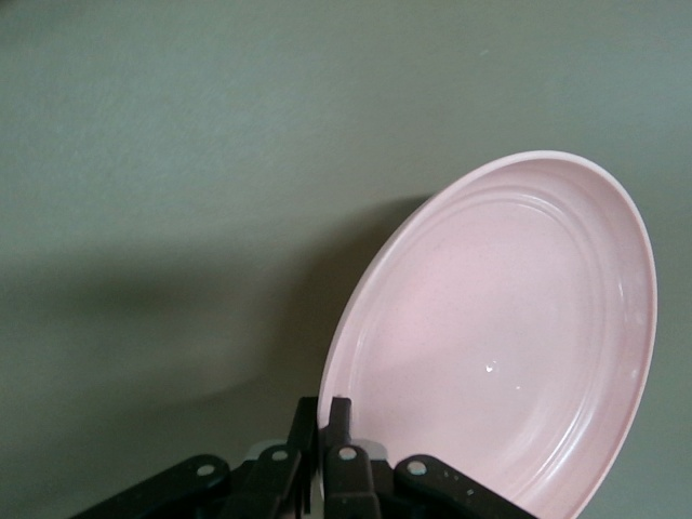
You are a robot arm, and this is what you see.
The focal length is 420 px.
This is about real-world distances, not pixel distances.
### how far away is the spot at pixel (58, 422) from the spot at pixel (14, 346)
37 mm

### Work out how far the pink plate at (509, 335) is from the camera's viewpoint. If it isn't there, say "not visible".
192 mm

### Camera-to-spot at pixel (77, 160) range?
166 mm

